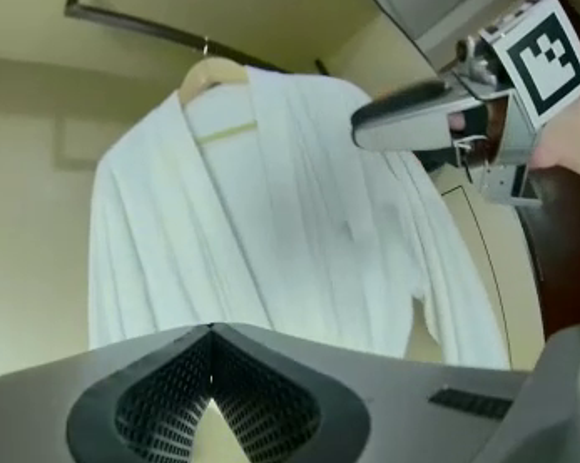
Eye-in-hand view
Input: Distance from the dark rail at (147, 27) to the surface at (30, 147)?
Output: 341 millimeters
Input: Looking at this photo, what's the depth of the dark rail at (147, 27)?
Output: 291 millimeters
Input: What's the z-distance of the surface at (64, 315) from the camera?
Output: 308 millimeters
